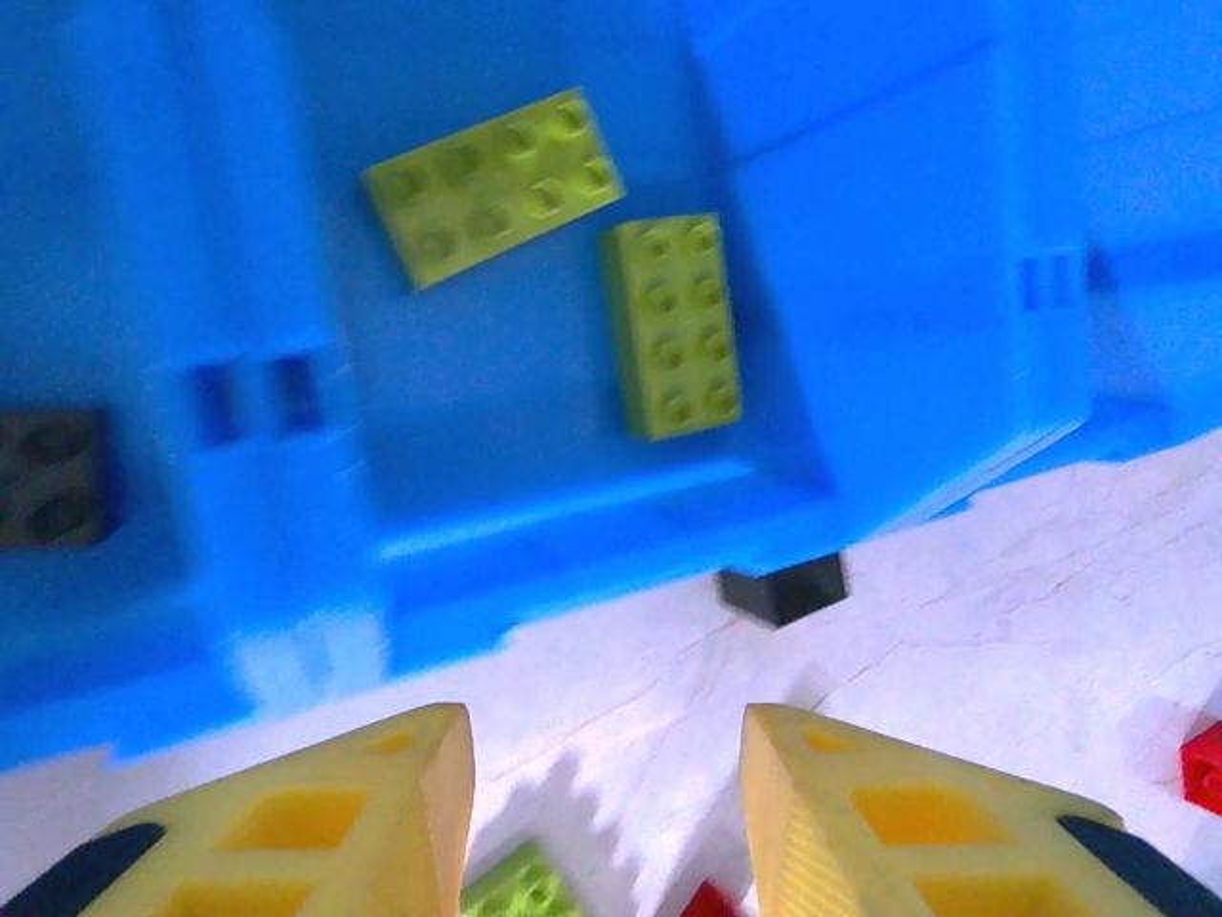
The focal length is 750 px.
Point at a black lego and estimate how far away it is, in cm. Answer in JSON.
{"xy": [48, 474], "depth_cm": 16.2}
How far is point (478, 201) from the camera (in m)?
0.194
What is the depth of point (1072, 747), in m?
0.353
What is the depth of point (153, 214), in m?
0.091
